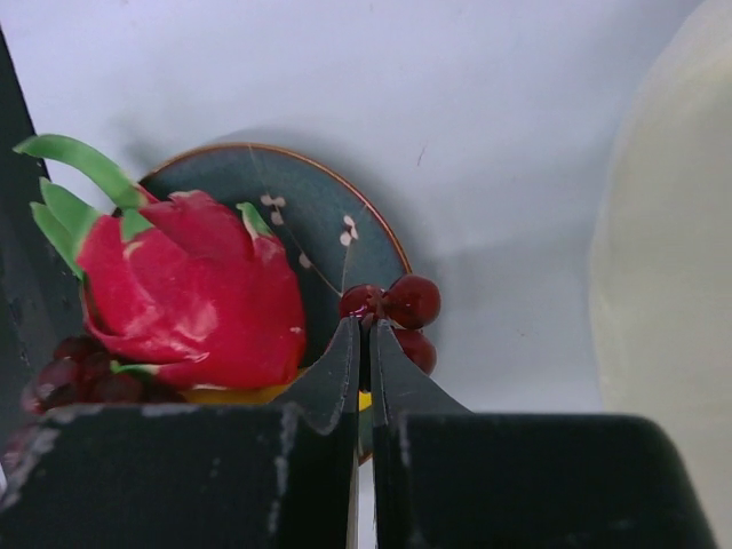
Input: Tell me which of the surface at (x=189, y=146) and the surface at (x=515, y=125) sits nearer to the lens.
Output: the surface at (x=515, y=125)
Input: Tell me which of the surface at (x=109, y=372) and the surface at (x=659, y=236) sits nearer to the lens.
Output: the surface at (x=109, y=372)
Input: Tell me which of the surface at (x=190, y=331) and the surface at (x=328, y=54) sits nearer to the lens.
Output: the surface at (x=190, y=331)
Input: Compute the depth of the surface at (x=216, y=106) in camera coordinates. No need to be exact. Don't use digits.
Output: two hundred eighty-two millimetres
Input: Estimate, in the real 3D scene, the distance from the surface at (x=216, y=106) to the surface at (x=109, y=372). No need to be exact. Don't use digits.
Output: one hundred seventy-two millimetres
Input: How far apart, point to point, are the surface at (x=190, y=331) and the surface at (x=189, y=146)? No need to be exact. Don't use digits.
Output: one hundred forty-six millimetres
